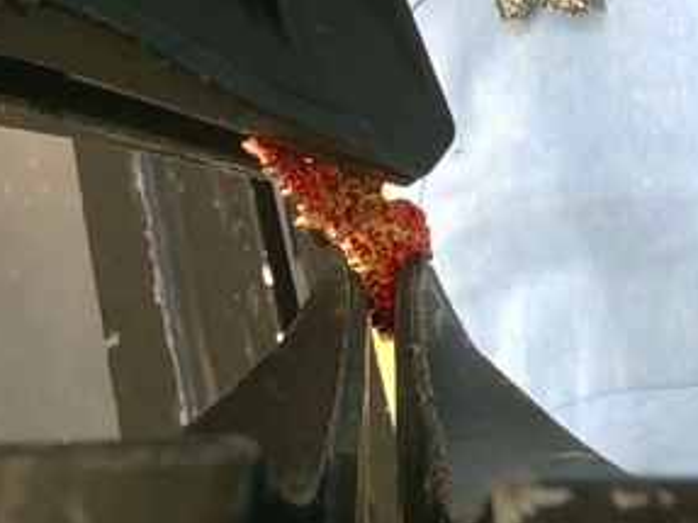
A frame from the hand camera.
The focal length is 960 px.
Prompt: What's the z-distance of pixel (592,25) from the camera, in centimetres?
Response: From the lens, pixel (592,25) is about 25.0cm away.

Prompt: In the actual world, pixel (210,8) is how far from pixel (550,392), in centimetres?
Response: The actual distance between pixel (210,8) and pixel (550,392) is close to 18.8cm.

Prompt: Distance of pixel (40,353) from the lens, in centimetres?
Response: The distance from the camera to pixel (40,353) is 47.0cm.

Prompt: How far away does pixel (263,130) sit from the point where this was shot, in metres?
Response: Relative to the camera, pixel (263,130) sits at a depth of 0.118m.

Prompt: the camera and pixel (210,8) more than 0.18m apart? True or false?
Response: False

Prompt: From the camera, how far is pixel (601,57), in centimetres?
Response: From where the picture was taken, pixel (601,57) is about 24.8cm away.

